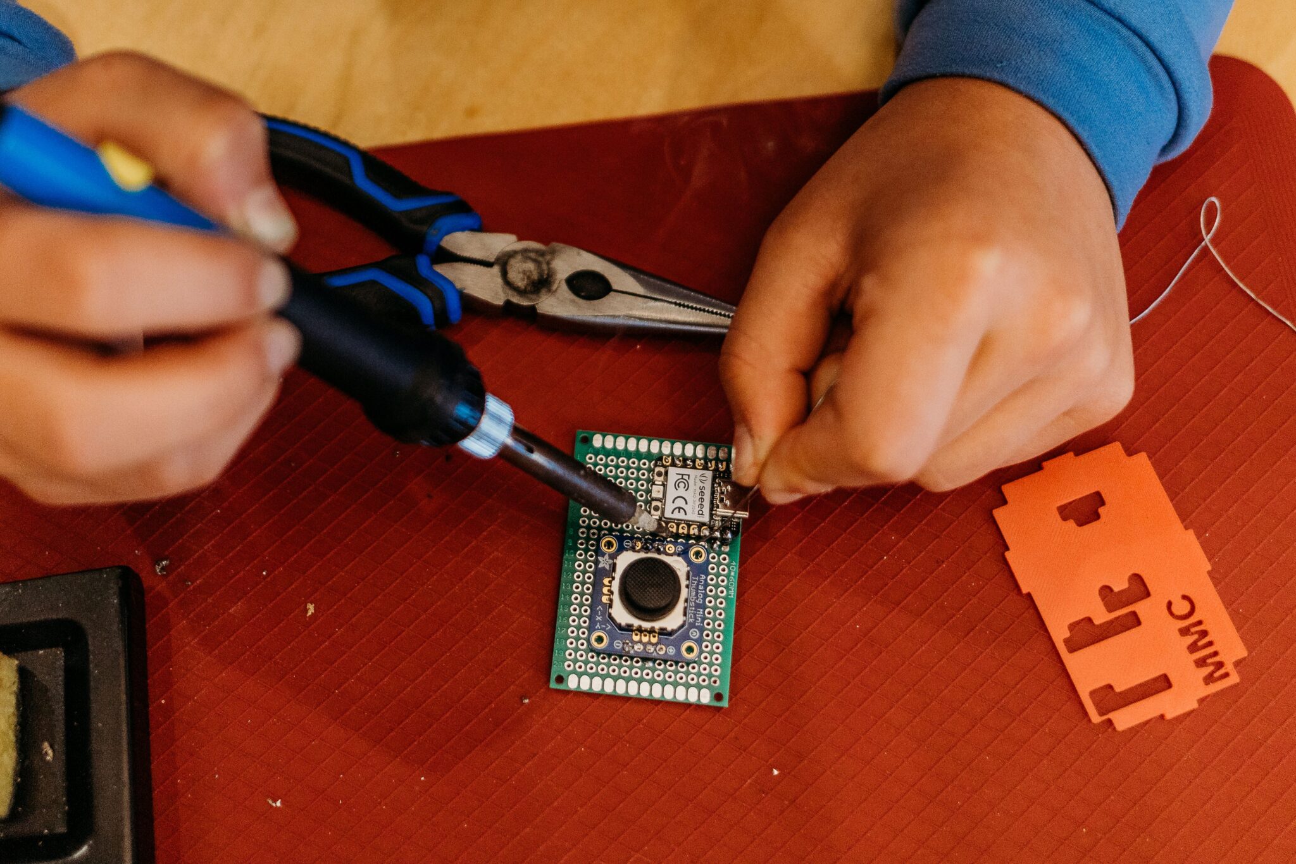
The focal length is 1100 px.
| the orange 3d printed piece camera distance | 0.254 m |
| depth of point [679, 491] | 0.255 m |
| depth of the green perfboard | 0.252 m |
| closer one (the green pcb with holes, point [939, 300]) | Point [939, 300] |
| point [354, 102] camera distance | 0.287 m |
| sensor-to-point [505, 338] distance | 0.270 m |
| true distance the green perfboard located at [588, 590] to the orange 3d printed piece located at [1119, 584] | 0.123 m |
